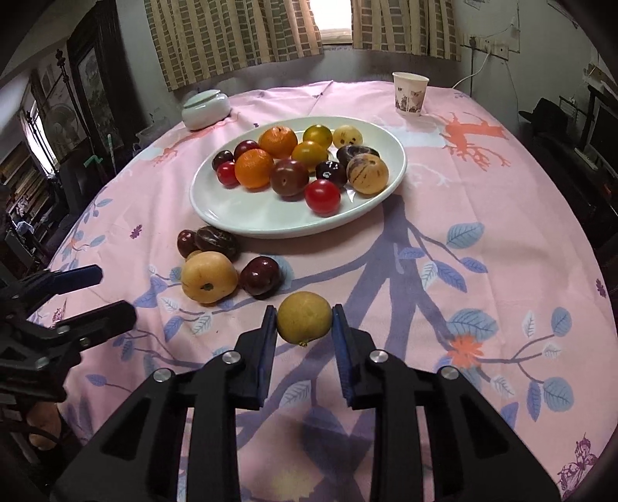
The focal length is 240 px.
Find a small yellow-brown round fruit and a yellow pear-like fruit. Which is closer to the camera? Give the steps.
Small yellow-brown round fruit: at (303, 317), depth ≈ 11.3 cm
Yellow pear-like fruit: at (208, 276), depth ≈ 16.6 cm
Compare the depths: 11.3 < 16.6
Answer: small yellow-brown round fruit
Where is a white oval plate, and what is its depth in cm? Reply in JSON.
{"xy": [247, 216], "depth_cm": 24.3}
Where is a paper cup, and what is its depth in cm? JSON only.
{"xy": [410, 93], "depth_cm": 34.1}
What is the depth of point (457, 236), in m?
0.185
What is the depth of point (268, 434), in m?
0.115
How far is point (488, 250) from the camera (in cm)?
16.8
